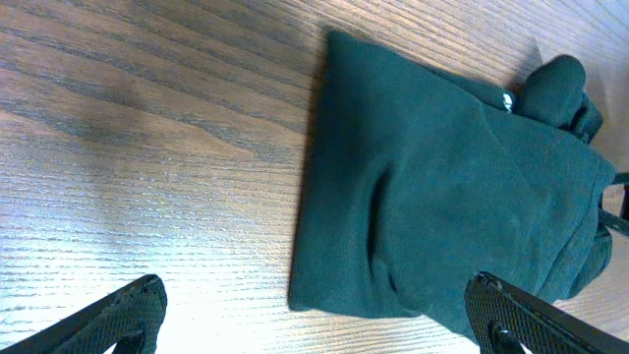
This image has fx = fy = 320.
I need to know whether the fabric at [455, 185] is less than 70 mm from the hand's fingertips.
no
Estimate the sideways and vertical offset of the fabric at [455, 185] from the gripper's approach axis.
100 mm to the right, 34 mm down
